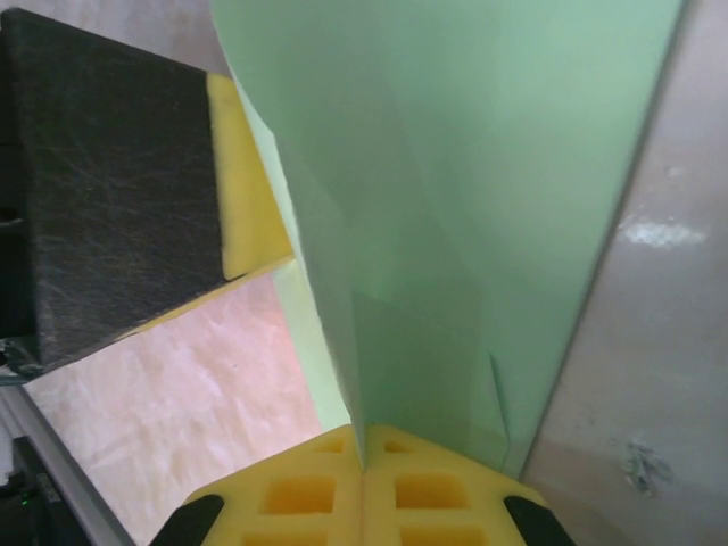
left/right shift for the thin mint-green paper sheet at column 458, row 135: 1.8 centimetres right
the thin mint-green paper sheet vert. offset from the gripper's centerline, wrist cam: 6.0 centimetres up
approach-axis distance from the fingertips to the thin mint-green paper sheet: 2.0 centimetres
